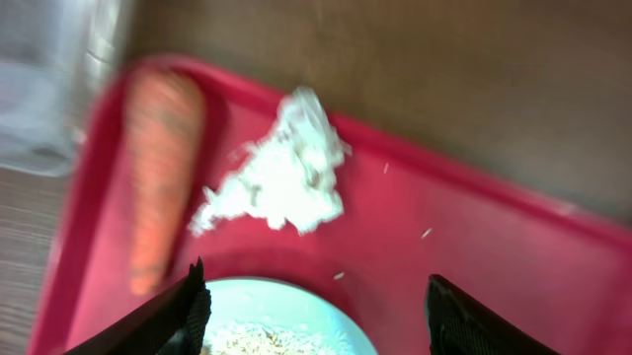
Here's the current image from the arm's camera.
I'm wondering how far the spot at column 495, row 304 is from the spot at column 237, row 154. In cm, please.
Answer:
20.5
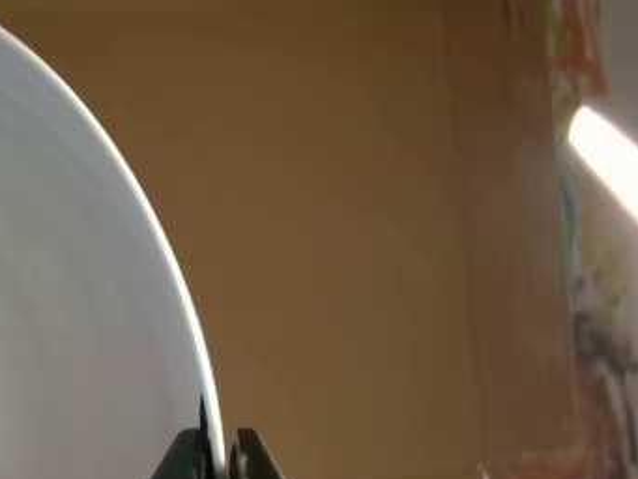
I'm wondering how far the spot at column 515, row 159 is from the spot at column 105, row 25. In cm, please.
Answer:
51.6
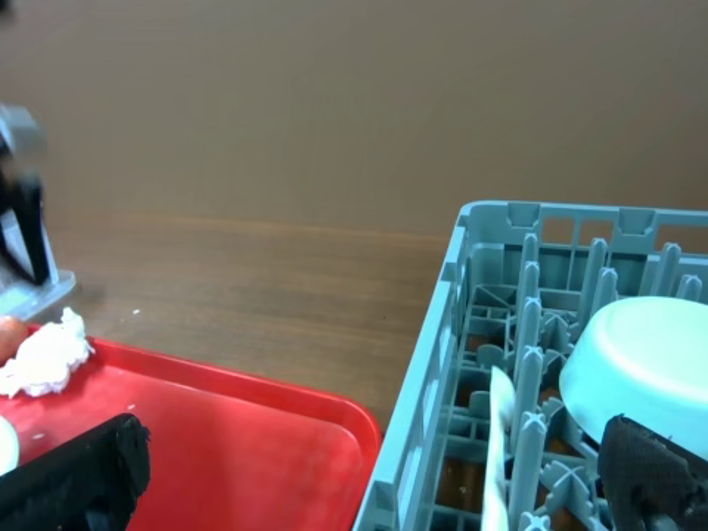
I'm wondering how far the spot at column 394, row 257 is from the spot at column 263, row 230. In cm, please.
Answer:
20.7
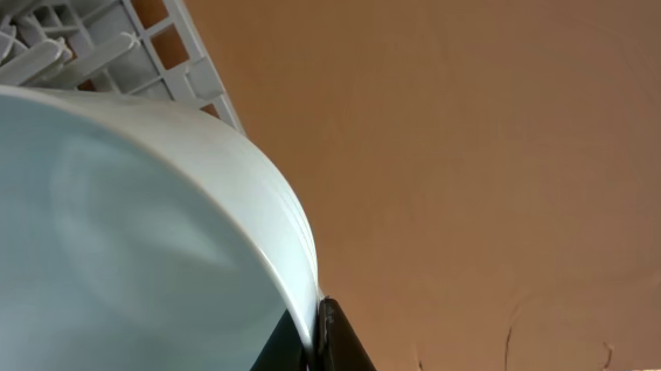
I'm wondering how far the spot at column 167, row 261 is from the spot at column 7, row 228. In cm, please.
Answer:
5.6
